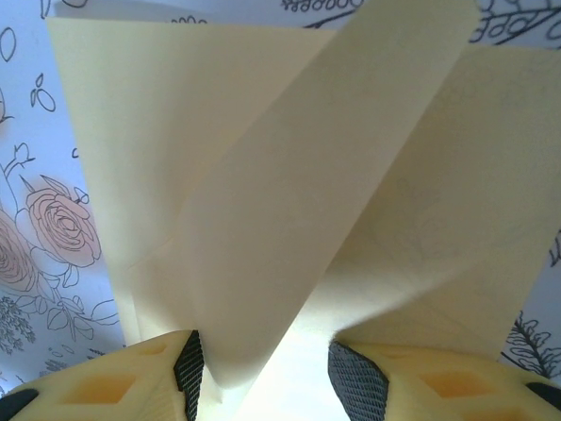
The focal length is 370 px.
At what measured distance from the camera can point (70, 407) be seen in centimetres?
5.8

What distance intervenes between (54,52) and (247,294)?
6.8 cm

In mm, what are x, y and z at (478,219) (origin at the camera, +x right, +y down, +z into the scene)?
(34, 2, 63)

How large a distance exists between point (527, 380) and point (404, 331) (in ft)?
0.074

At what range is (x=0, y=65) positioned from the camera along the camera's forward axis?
0.085 m

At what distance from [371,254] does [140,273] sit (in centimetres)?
6.3

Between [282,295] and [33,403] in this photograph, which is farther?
[282,295]

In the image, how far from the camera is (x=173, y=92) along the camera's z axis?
0.072 m

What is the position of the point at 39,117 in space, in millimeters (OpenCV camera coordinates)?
(-59, -23, 88)

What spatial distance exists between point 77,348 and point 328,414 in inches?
3.77

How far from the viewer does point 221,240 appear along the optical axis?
0.266 feet

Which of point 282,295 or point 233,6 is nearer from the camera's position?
point 233,6

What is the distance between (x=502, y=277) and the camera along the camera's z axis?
0.066m

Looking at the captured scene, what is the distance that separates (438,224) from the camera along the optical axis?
65 millimetres

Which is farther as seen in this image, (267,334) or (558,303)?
(267,334)

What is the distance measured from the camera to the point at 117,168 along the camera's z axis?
8.7 centimetres

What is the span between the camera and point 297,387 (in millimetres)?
100

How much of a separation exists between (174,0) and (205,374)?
0.312 feet

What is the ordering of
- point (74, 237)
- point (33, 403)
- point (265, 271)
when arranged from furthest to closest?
point (74, 237) → point (265, 271) → point (33, 403)

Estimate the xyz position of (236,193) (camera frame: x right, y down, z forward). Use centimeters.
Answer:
(-0.9, -0.4, 7.4)

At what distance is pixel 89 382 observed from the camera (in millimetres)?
67

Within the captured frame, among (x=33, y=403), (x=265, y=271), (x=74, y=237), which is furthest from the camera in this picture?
(x=74, y=237)

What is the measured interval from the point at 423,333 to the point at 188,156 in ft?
0.204
